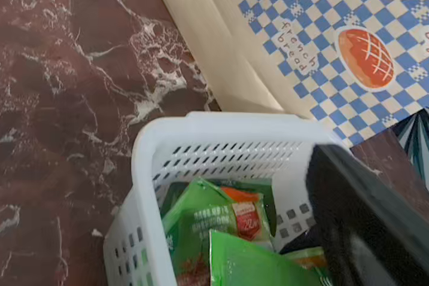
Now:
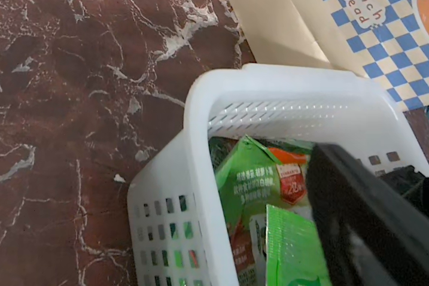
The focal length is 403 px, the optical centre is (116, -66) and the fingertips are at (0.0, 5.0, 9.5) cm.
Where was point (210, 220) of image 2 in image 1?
[154, 242]
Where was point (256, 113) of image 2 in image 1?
[204, 156]
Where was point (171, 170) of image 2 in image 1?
[129, 209]
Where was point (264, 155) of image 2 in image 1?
[217, 195]
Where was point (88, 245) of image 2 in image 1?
out of view
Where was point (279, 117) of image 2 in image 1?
[231, 161]
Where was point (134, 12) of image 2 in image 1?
[106, 82]
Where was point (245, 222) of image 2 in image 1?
[204, 257]
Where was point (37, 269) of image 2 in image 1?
out of view
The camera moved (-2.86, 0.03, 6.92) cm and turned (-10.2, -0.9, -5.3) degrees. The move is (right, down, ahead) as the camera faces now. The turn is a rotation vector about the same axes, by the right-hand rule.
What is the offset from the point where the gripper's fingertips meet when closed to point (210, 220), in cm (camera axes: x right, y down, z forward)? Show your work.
In image 1: (154, 242)
Lens distortion: small
Corrected for the turn = (154, 242) rotated by (10.2, 0.9, 5.3) degrees = (133, 143)
Parallax in x = 133 - 210 = -77 px
Pixels from centre = 133 - 116 = 17 px
Depth = (focal length × move right - pixels from centre × move ahead) / parallax = (403 × (-2.86) - 17 × 6.92) / (-77) = (-1152.58 - 117.64) / (-77) = -1270.22 / (-77) = 16.5 cm
Right of the camera ≈ 3.9 cm
Down from the camera ≈ 11.0 cm
From the fingertips = (right, down, depth) - fingertips = (3.9, 11.0, 16.5) - (0.0, 5.0, 9.5) = (3.9, 6.0, 7.0) cm
Would the fingertips close on that exact spot? no
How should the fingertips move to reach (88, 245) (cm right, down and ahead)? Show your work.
In image 1: out of view, so can't triangulate
Estimated depth ≈ 23.6 cm
Right of the camera ≈ -1.6 cm
Down from the camera ≈ 17.0 cm
From the fingertips = (right, down, depth) - fingertips = (-1.6, 17.0, 23.6) - (0.0, 5.0, 9.5) = (-1.6, 12.0, 14.1) cm
Would the fingertips close on that exact spot? no
